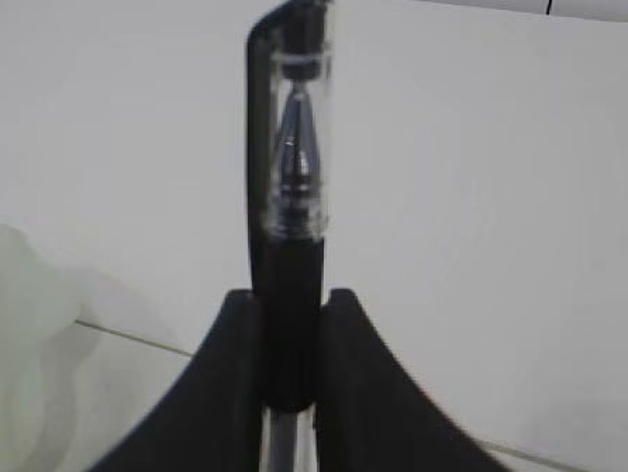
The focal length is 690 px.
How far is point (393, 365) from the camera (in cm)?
9.1
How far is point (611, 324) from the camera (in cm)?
35.8
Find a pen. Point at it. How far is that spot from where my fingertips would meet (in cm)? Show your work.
Where the fingertips would meet: at (286, 311), depth ≈ 12.1 cm
Pen: at (287, 47), depth ≈ 9.6 cm
Ahead = object depth - fingertip depth = 9.6 - 12.1 = -2.5 cm
Right of the fingertips ≈ 0.0 cm
Down from the fingertips ≈ -4.2 cm
Total distance = √(ahead² + right² + down²) = √((-2.5)² + 0.0² + (-4.2)²) = 4.9 cm
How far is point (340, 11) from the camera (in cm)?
75.7
